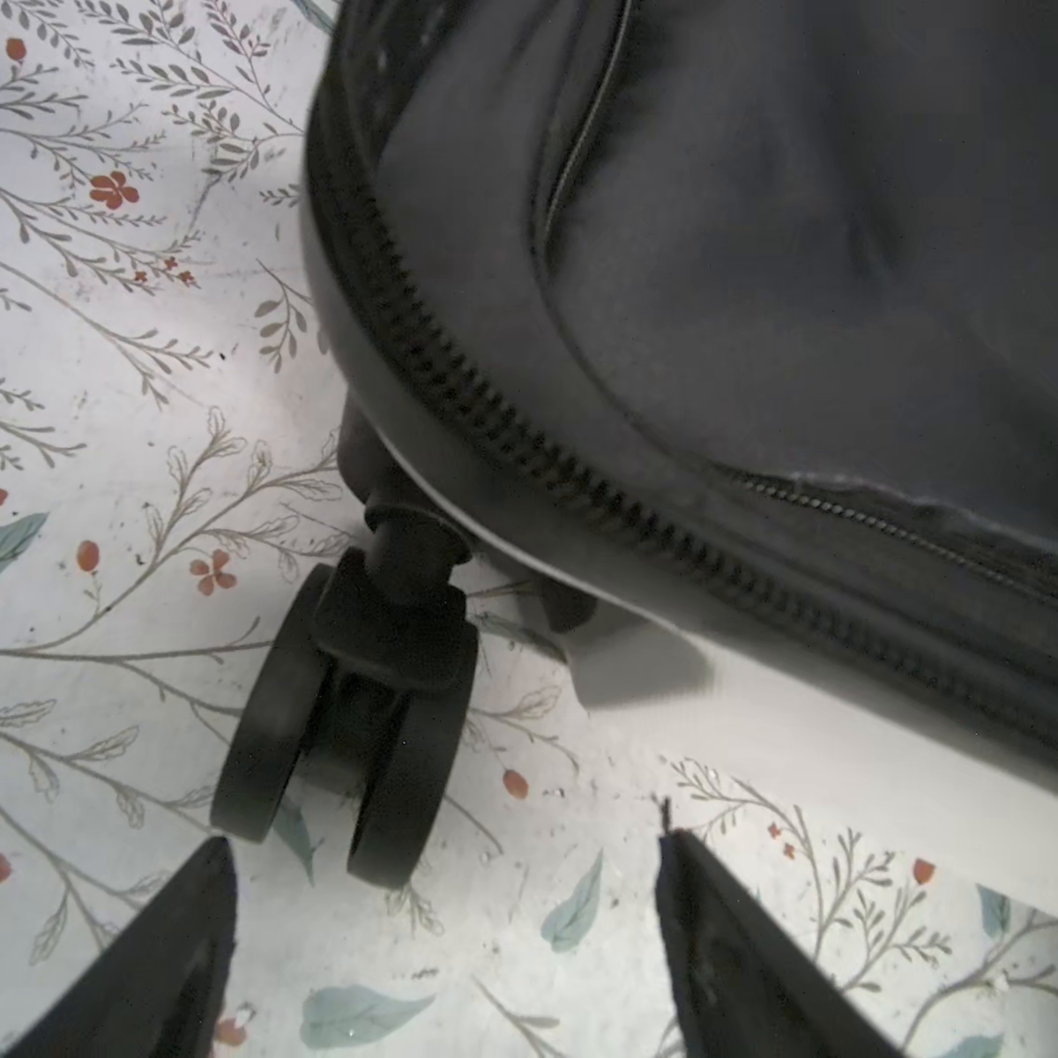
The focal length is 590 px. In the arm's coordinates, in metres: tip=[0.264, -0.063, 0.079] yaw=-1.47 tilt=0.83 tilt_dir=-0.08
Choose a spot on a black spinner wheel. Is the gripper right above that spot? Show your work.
Black spinner wheel: at (361, 733)
Where the gripper would land: (416, 847)
Offset right in the picture ≈ -0.011 m
Offset up in the picture ≈ 0.021 m
Picture right, in the arm's axes = (cos(yaw), sin(yaw)) = (cos(-1.47), sin(-1.47)) = (0.101, -0.995)
Picture up, in the arm's axes = (-sin(yaw), cos(yaw)) = (0.995, 0.101)
Move = offset right × picture right + offset up × picture up = -0.011 × (0.101, -0.995) + 0.021 × (0.995, 0.101) = (0.020, 0.013) m
Goal = tip + move = (0.264, -0.063) + (0.020, 0.013) = (0.284, -0.050) m
Distance to move = √(0.020² + 0.013²) = 0.024 m
Lined up (within 0.02 m)? 0.024 ≥ 0.02, so no
